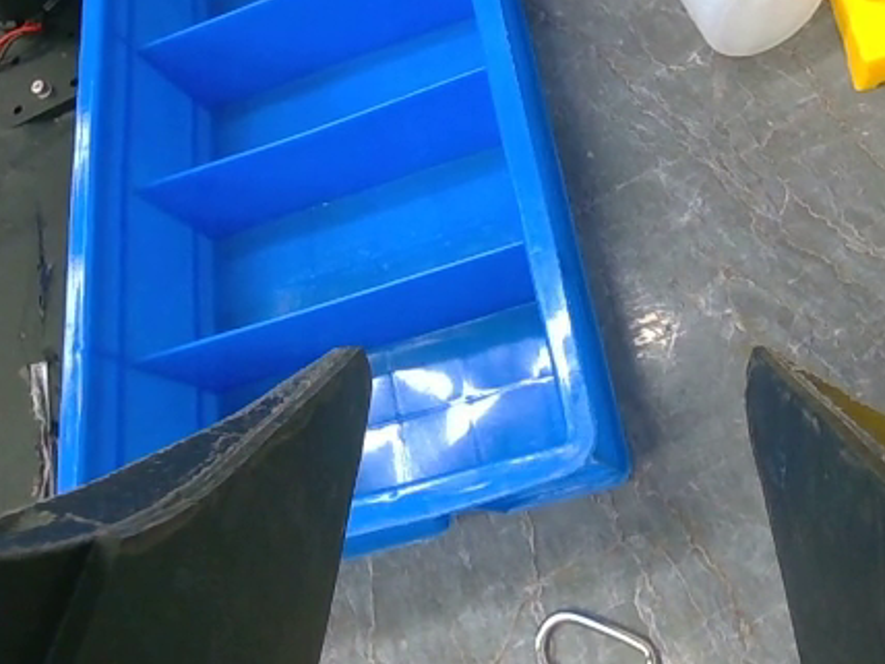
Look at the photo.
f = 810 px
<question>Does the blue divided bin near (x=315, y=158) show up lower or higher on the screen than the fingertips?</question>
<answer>higher</answer>
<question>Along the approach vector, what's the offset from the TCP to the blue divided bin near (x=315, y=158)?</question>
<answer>approximately 19.4 cm</answer>
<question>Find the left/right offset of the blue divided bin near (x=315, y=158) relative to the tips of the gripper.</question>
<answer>left: 11.1 cm</answer>
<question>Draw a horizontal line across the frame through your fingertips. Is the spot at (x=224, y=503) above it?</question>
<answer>no</answer>
